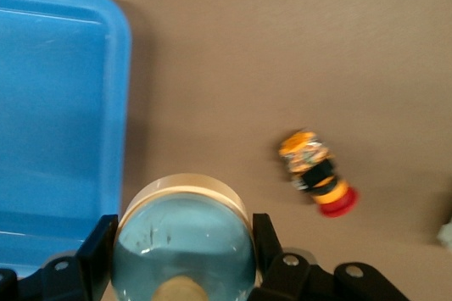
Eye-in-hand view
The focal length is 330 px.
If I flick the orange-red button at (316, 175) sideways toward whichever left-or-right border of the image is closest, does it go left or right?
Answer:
Right.
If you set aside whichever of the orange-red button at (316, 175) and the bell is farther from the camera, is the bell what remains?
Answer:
Yes.
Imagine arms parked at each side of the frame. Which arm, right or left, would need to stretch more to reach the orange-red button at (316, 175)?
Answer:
Left.
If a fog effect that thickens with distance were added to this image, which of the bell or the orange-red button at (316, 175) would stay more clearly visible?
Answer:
The bell.
